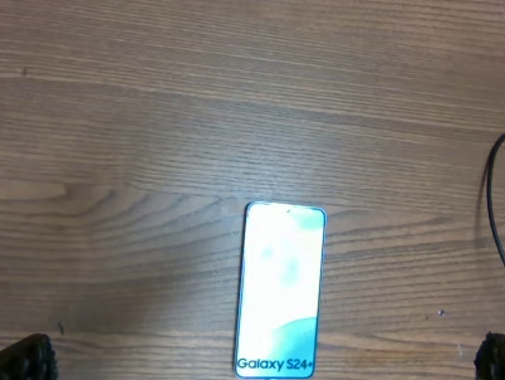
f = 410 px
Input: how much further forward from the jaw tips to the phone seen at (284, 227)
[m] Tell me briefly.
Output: Something like 0.260 m.
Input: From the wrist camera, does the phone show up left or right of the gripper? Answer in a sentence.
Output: That's right.
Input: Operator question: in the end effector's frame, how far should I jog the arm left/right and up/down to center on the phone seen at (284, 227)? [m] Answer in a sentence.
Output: The gripper should go 0.028 m right and 0.104 m down.
